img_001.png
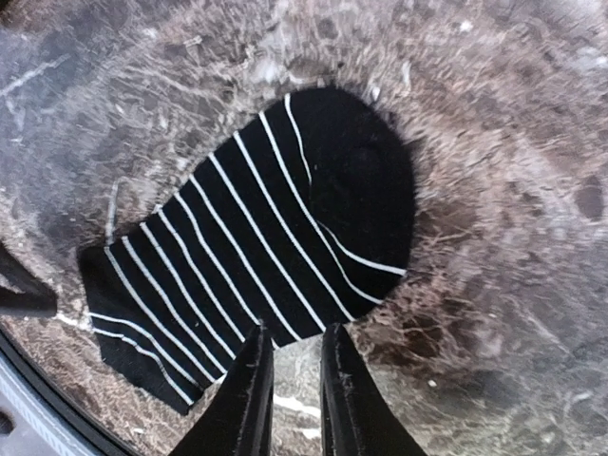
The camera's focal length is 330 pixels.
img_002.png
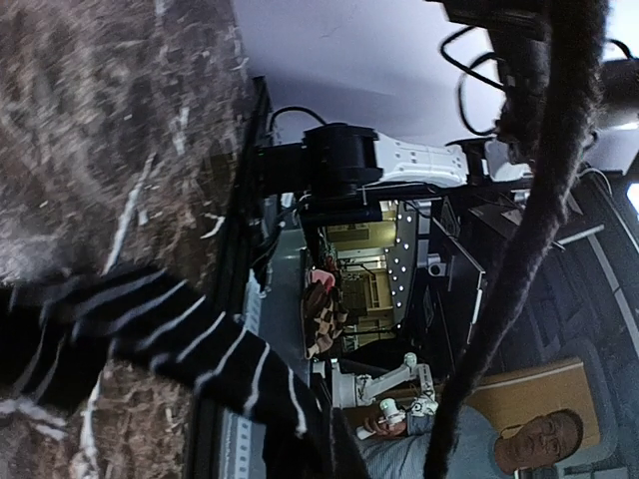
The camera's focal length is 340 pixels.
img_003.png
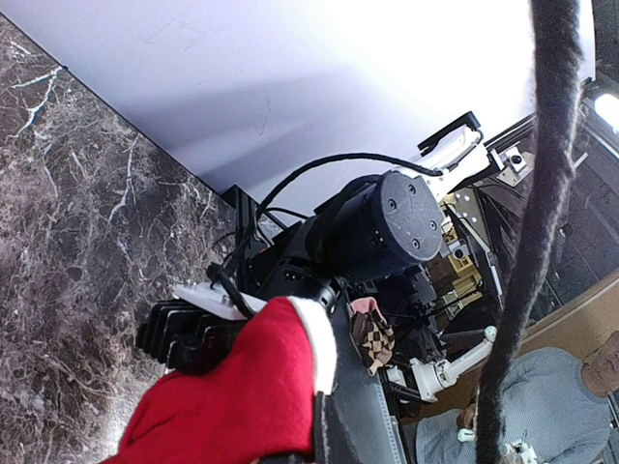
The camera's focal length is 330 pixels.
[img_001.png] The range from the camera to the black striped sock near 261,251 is 5.0 in.
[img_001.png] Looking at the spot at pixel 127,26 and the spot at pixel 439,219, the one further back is the spot at pixel 127,26.
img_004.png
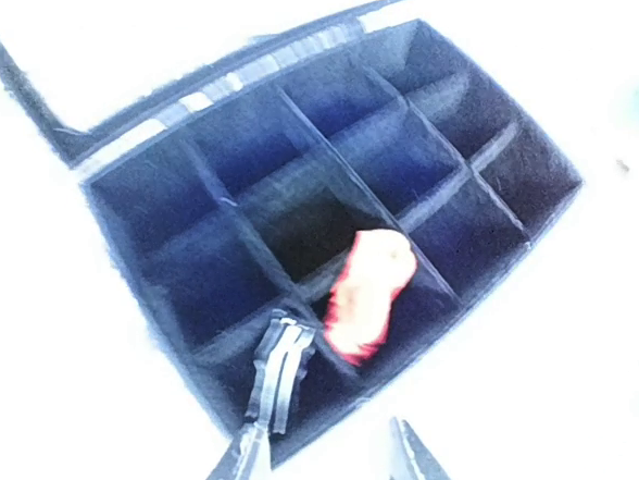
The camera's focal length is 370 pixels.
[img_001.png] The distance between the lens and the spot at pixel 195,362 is 5.6 in.
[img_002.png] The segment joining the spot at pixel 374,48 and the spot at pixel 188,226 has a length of 17.9 in.
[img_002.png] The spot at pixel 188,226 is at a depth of 9.7 in.
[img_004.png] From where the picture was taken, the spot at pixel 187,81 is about 9.8 in away.
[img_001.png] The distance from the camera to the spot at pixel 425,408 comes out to 4.5 in.
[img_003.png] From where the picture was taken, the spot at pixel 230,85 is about 21.0 in away.
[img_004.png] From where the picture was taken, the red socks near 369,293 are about 9.8 in away.
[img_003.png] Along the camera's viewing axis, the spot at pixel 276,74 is 21.1 in out.
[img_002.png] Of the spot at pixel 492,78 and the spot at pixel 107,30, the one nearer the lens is the spot at pixel 107,30.
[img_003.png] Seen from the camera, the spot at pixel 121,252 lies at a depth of 13.4 in.
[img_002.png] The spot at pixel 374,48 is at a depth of 20.1 in.
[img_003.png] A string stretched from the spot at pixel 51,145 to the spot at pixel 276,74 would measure 15.0 in.
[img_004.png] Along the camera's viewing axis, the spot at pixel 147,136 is 9.9 in out.
